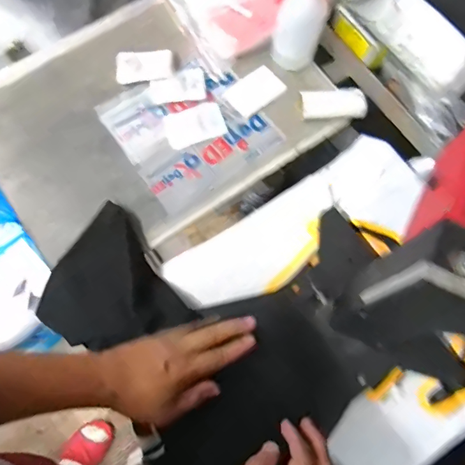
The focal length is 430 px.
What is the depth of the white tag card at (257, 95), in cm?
74.5
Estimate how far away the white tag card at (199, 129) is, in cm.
71.8
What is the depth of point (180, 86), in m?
0.734
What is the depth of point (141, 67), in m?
0.738
